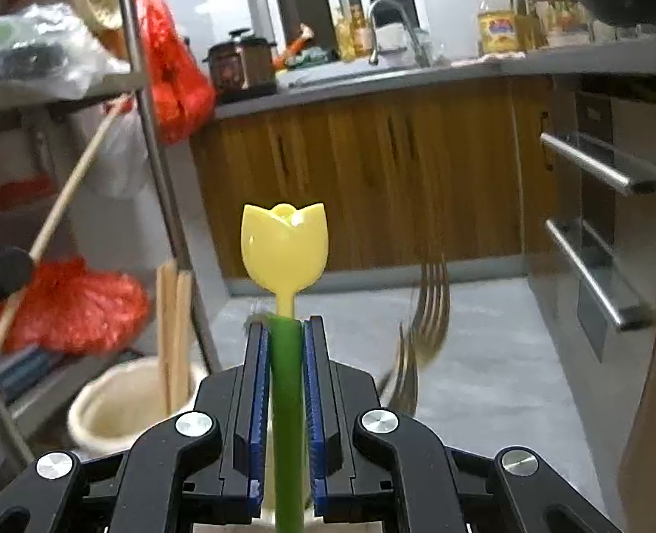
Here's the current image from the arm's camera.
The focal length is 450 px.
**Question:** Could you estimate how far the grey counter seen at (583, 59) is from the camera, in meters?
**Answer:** 0.600 meters

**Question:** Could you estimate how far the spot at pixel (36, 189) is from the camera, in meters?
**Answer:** 0.796 meters

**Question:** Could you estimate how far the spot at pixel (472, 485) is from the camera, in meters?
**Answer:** 0.075 meters

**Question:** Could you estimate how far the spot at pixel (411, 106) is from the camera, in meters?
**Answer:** 1.467 meters

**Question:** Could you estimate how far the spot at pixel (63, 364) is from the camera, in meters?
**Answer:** 0.609 meters

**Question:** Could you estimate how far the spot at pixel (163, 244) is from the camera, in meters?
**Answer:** 1.464 meters

